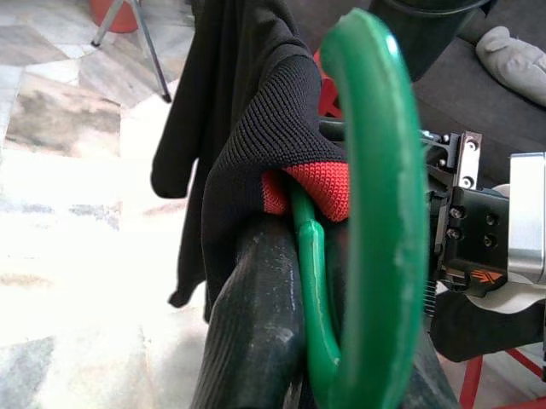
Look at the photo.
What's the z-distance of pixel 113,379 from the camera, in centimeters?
The camera is 71 centimeters from pixel 113,379.

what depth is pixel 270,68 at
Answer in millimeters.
Roughly 119 millimeters.

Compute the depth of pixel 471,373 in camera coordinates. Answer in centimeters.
84 centimeters from the camera.

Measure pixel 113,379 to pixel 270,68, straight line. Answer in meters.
About 0.79 meters, straight-line.

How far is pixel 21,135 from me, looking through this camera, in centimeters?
Close to 96 centimeters.

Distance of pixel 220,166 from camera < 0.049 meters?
no

